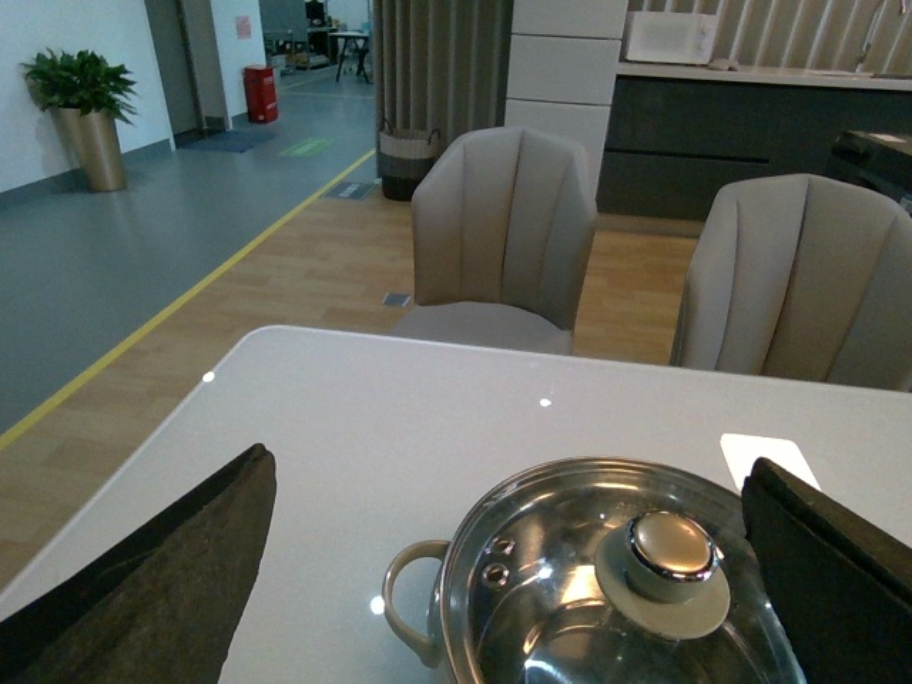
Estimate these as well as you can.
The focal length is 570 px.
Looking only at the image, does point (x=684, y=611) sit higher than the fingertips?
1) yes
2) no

2

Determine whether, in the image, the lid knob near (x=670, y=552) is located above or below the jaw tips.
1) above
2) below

2

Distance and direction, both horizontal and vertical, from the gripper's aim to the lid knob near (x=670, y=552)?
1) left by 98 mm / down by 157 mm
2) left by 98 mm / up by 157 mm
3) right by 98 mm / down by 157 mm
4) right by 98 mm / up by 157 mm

3

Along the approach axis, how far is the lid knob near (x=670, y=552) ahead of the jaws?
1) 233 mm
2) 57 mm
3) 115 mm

3

